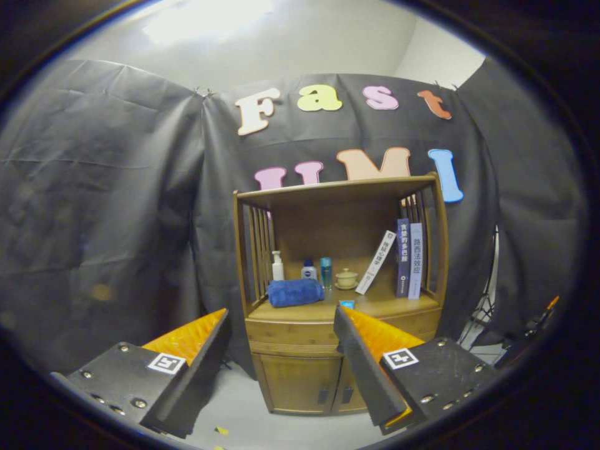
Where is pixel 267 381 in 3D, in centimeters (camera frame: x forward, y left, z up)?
(48.6, 9.3, -60.3)

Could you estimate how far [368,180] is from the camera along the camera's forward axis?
496 millimetres

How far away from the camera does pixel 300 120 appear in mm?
968

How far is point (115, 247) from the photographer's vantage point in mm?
460

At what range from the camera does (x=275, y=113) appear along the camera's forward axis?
993 mm

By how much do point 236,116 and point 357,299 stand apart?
1.230m

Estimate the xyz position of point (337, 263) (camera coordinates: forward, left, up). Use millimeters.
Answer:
(833, -160, -182)

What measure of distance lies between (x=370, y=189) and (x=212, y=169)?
0.757 metres

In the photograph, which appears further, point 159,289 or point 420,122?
point 420,122

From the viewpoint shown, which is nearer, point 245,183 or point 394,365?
point 394,365

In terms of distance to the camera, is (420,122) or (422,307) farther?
(420,122)

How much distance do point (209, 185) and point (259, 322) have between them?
745 millimetres

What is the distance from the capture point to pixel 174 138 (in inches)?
29.56

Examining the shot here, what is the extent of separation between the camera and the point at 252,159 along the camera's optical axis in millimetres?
966

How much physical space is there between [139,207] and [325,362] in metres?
0.845

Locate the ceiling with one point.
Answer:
(203, 19)

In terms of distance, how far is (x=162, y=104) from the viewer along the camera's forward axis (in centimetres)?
71.6

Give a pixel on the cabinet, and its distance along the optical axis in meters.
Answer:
(338, 294), 0.683 meters

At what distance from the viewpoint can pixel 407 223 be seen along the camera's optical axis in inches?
22.18
